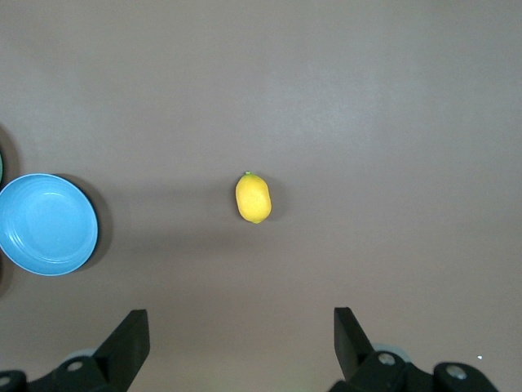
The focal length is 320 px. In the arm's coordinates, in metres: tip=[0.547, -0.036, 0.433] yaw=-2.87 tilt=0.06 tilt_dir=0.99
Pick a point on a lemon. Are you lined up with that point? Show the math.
Lemon: at (253, 196)
Where the gripper would land: (263, 198)
Offset right in the image ≈ -0.019 m
Offset up in the image ≈ 0.003 m
Image right, in the arm's axes = (cos(yaw), sin(yaw)) = (cos(-2.87), sin(-2.87)) = (-0.963, -0.268)
Image up, in the arm's axes = (-sin(yaw), cos(yaw)) = (0.268, -0.963)
Move = offset right × image right + offset up × image up = -0.019 × (-0.963, -0.268) + 0.003 × (0.268, -0.963) = (0.019, 0.002) m
New position = tip + move = (0.547, -0.036) + (0.019, 0.002) = (0.566, -0.034) m
Length of the move = √(0.019² + 0.002²) = 0.019 m
Lined up (within 0.02 m)? 0.019 < 0.02, so yes
